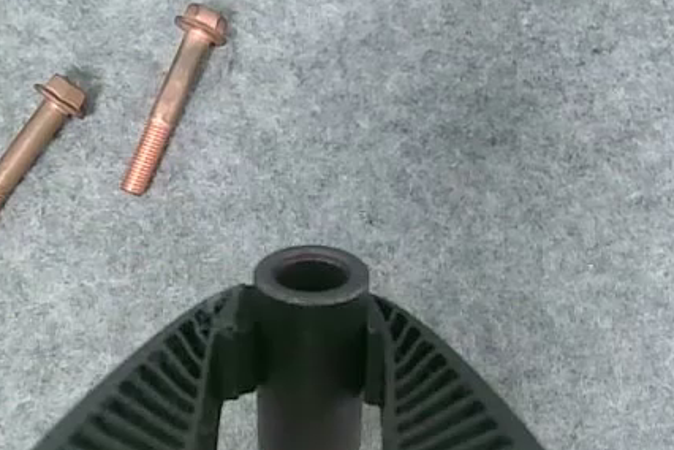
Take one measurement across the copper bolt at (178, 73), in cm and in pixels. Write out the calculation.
Physical size ≈ 7.4 cm
Edges: (122, 187), (210, 10)
Size in pixels = √((210 - 122)² + (187 - 10)²) = 198 px
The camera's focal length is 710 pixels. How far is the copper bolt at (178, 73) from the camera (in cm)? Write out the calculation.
Distance = focal length · physical size / size in pixels = 710 · 7.4 / 198 = 26.5 cm
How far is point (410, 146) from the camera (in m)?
0.28
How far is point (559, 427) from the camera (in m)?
0.26
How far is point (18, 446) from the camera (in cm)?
25.8
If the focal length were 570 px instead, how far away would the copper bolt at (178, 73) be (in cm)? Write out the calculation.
Distance = focal length · physical size / size in pixels = 570 · 7.4 / 198 = 21.3 cm
